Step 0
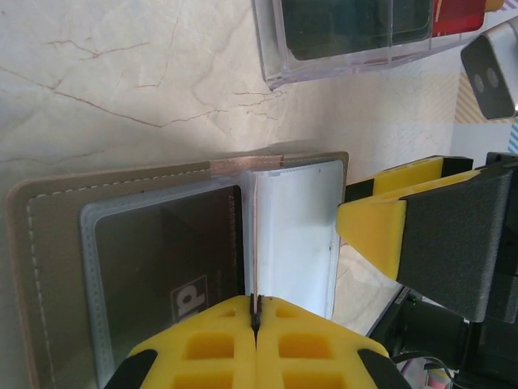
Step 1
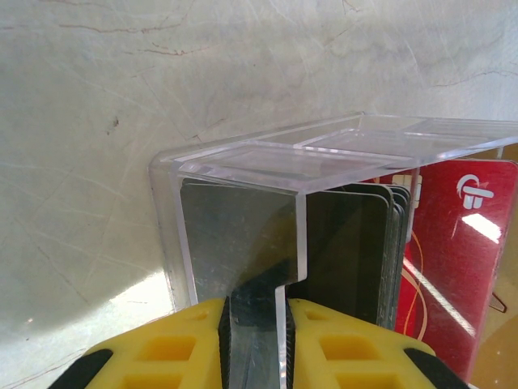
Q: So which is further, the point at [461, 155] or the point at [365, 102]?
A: Looks like the point at [365, 102].
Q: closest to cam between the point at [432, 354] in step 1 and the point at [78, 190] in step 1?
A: The nearer one is the point at [432, 354] in step 1.
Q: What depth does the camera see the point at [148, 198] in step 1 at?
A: Maybe 9.4 cm.
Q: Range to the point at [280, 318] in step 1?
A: That's 8.3 cm.
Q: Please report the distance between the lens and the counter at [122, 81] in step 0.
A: 8.7 cm from the camera.
